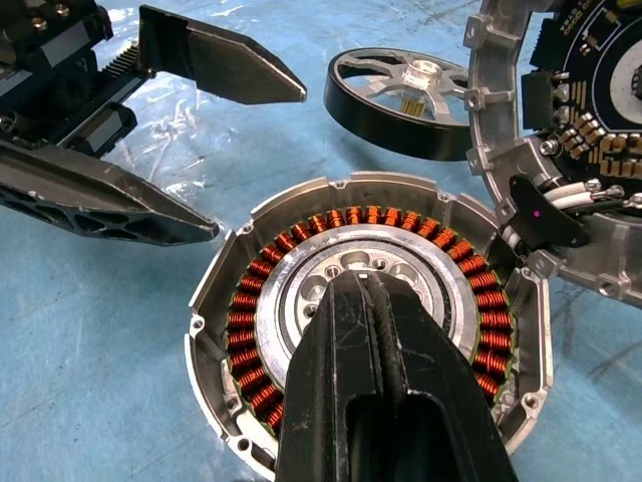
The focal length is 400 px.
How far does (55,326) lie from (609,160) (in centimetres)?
18.4

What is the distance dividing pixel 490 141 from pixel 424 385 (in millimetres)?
80

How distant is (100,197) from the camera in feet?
0.357

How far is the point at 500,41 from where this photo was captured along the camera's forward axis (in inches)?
3.99

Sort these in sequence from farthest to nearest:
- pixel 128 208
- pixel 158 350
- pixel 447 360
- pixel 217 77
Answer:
pixel 217 77 → pixel 158 350 → pixel 128 208 → pixel 447 360

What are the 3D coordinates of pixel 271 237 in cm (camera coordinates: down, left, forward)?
(-0.2, 1.5, 13.2)

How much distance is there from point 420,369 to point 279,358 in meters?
0.051

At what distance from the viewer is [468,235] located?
12.5cm

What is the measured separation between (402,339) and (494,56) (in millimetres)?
83

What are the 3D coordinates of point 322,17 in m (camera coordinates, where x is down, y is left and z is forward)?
(-0.170, -0.004, 0.294)

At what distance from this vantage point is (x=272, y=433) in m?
0.097

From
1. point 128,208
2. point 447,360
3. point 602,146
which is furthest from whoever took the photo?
point 128,208

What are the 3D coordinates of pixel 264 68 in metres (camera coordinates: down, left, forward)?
(-0.068, 0.020, 0.153)

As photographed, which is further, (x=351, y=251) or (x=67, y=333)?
(x=67, y=333)

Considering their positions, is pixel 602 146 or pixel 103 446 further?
pixel 103 446

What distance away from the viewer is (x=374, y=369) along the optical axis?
0.062 m

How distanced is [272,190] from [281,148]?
1.18 inches

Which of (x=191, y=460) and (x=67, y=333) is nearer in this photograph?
(x=191, y=460)

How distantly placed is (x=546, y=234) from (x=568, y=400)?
0.052m

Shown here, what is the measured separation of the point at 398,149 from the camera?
0.159m

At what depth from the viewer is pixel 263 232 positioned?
0.428 ft

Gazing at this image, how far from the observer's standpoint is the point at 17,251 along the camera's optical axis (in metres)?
0.179

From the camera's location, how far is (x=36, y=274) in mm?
170
